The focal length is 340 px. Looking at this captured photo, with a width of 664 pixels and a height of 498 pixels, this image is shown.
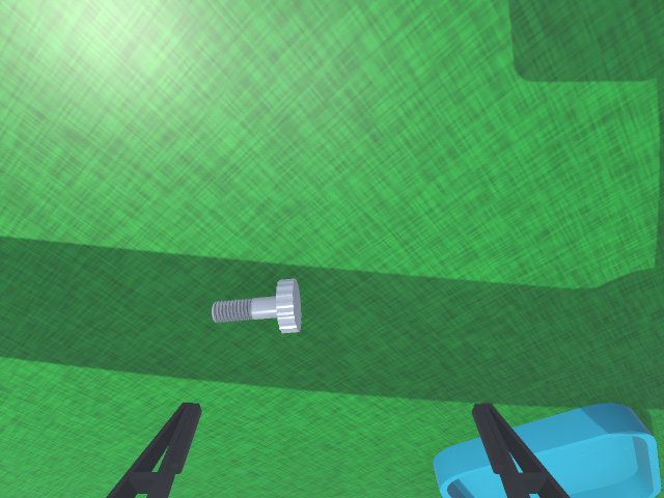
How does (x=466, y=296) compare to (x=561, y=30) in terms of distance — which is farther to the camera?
(x=466, y=296)

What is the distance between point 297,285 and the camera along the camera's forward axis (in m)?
0.160

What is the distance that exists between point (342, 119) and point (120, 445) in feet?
0.882

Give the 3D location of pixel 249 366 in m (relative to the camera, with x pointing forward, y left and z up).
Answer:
(0.197, 0.047, -0.068)

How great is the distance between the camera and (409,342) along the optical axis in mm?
188

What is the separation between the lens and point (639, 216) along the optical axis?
14.6 centimetres

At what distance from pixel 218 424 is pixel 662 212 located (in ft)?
0.881

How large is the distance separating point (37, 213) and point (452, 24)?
17.0 cm

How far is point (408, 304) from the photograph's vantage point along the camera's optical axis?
17.2 centimetres

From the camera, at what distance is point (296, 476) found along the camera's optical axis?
274 mm

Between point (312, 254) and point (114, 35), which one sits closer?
point (114, 35)

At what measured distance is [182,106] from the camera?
118mm

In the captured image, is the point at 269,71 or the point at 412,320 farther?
the point at 412,320

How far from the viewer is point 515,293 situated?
169 mm

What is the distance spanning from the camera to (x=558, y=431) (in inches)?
8.84

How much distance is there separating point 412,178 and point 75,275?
0.157 meters

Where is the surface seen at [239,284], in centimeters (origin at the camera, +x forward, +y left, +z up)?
(16.3, 4.4, -1.7)
